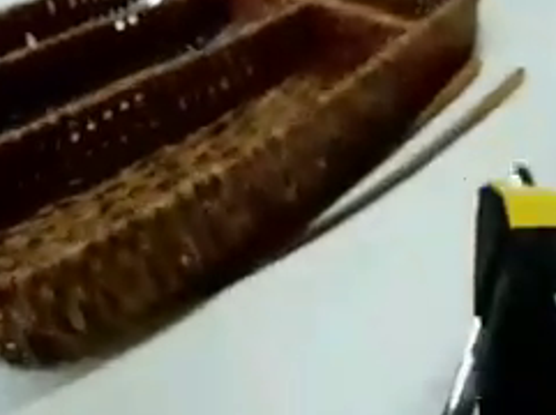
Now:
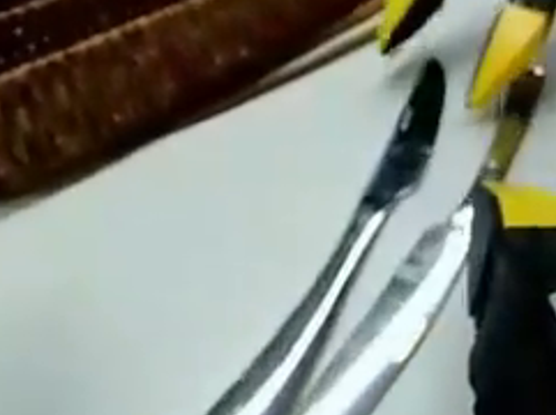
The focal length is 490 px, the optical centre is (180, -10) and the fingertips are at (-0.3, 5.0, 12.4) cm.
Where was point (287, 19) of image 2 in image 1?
[372, 122]
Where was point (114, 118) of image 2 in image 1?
[182, 263]
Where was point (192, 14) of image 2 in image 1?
[273, 147]
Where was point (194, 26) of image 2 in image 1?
[275, 157]
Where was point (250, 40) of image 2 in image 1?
[332, 152]
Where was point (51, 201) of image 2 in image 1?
[115, 367]
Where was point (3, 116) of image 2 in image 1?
[56, 295]
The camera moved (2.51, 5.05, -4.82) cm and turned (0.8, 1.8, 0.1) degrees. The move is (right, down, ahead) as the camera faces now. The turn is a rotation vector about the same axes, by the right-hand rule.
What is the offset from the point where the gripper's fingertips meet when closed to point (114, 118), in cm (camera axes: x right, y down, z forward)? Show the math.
Match in image 1: (182, 263)
Lens distortion: too large to triangulate
Depth ≈ 20.8 cm
Right of the camera ≈ -2.9 cm
Down from the camera ≈ 5.6 cm
From the fingertips = (right, down, depth) - fingertips = (-2.9, 5.6, 20.8) - (-0.3, 5.0, 12.4) = (-2.6, 0.6, 8.4) cm
Would closing now pinch that exact spot? no
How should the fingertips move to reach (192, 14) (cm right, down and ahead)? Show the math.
Match in image 1: (273, 147)
Lens distortion: small
With the camera's turn undone = (273, 147) rotated by (-0.8, -1.8, -0.1) degrees = (258, 154)
Parallax in y = 154 - 14 = 140 px
Pixels from centre = 154 - (-10) = 164 px
Depth = (focal length × move down - pixels from centre × move ahead) / parallax = (490 × 5.05 - 164 × (-4.82)) / 140 = (2474.5 - (-790.48)) / 140 = 3264.98 / 140 = 23.3 cm
Right of the camera = (x - centre x) × depth / focal length = (192 - 180) × 23.3 / 490 = 0.6 cm
Down from the camera = (y - centre y) × depth / focal length = (14 - (-10)) × 23.3 / 490 = 1.1 cm
From the fingertips = (right, down, depth) - fingertips = (0.6, 1.1, 23.3) - (-0.3, 5.0, 12.4) = (0.9, -3.9, 10.9) cm
Would closing now pinch that exact spot? no
